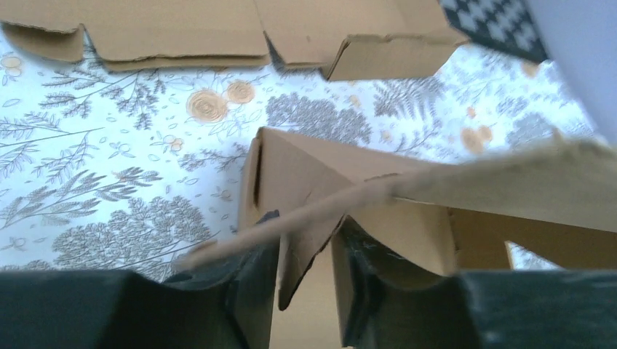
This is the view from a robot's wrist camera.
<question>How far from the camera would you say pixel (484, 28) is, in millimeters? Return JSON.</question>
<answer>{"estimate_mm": 548}</answer>
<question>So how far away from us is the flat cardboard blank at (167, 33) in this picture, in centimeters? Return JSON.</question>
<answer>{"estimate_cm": 31.3}</answer>
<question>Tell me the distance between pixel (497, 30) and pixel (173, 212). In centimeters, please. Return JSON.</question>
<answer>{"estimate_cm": 62.3}</answer>
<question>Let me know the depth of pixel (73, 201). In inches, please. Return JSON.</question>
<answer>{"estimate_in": 9.4}</answer>
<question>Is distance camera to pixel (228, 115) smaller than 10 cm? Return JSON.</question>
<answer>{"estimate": false}</answer>
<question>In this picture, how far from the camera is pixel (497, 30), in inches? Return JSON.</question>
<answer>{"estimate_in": 22.2}</answer>
